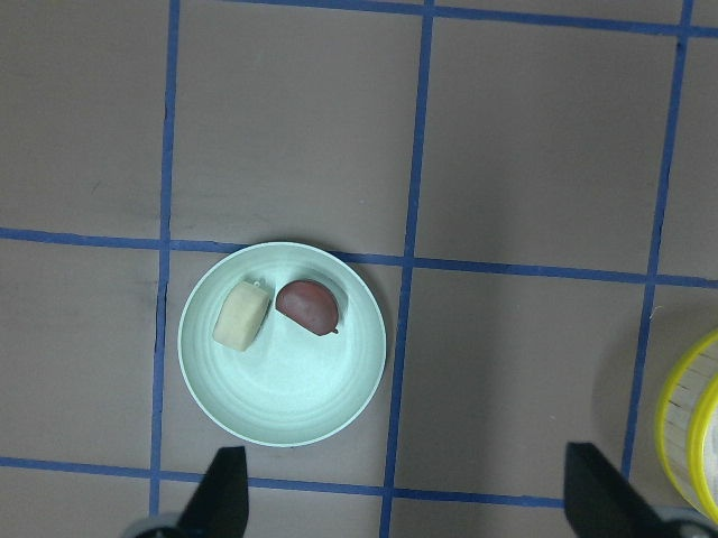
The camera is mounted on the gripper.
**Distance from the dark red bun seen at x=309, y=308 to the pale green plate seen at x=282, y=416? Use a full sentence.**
In the real scene, the pale green plate seen at x=282, y=416 and the dark red bun seen at x=309, y=308 are separated by 12.6cm, point to point.

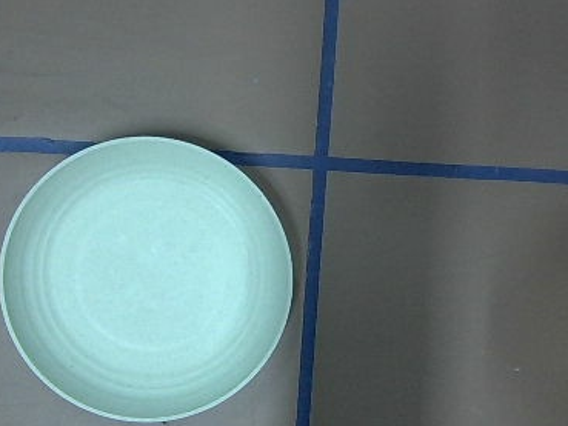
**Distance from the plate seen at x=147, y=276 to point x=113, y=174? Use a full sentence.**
In the real scene, point x=113, y=174 and the plate seen at x=147, y=276 are separated by 7.7cm, point to point.

